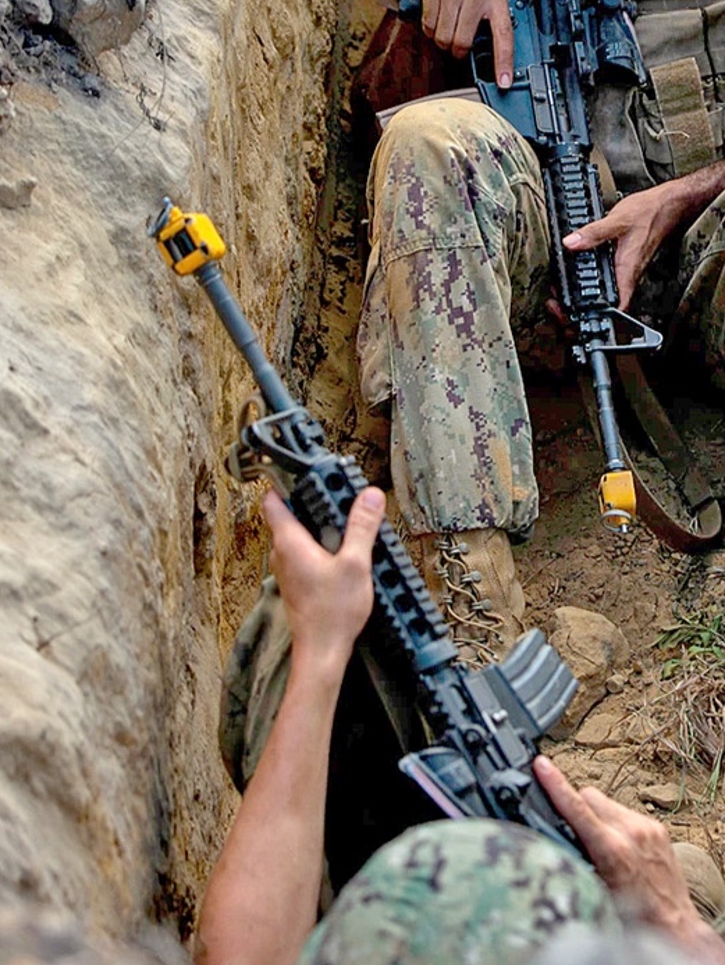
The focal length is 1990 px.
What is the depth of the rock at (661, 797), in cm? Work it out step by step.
Edges: (637, 797), (686, 797)
Physical size ≈ 9.8 cm
Size in pixels = 686 − 637 = 49 px
Depth = focal length × physical size / size in pixels = 1990 × 9.8 / 49 = 398.0 cm
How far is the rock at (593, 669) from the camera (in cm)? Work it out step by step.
Edges: (565, 606), (566, 737)
Physical size ≈ 28.1 cm
Size in pixels = √((566 − 565)² + (737 − 606)²) = 131 px
Depth = focal length × physical size / size in pixels = 1990 × 28.1 / 131 = 426.9 cm
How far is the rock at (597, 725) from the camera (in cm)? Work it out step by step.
Edges: (572, 736), (626, 736)
Physical size ≈ 11.3 cm
Size in pixels = 626 − 572 = 54 px
Depth = focal length × physical size / size in pixels = 1990 × 11.3 / 54 = 416.4 cm
